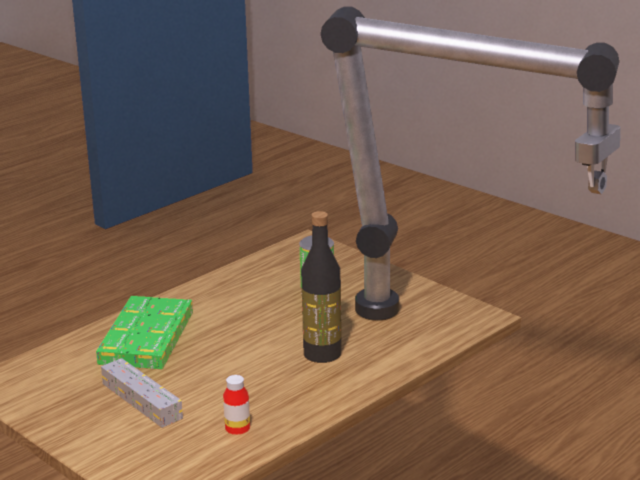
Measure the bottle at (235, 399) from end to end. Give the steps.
Actual span ≈ 10.9 cm
Opposite edges: (234, 375), (238, 434)
Span in pixels = √((238 - 234)² + (434 - 375)²) = 59 px
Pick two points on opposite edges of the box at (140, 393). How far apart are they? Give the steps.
Actual span ≈ 6.0 cm
Opposite edges: (132, 405), (151, 379)
Span in pixels = √((151 - 132)² + (405 - 379)²) = 32 px
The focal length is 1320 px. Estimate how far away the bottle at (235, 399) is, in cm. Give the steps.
Distance from the camera = focal length · actual span / span in pixels = 1320 · 10.9 / 59 = 243.9 cm
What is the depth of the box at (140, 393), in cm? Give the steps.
Distance from the camera = focal length · actual span / span in pixels = 1320 · 6.0 / 32 = 247.5 cm
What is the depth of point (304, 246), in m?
2.796
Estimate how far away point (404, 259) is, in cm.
479.2
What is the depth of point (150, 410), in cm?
239.2
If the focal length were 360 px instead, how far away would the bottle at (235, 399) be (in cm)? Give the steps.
Distance from the camera = focal length · actual span / span in pixels = 360 · 10.9 / 59 = 66.5 cm
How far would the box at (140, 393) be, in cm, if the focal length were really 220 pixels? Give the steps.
Distance from the camera = focal length · actual span / span in pixels = 220 · 6.0 / 32 = 41.2 cm
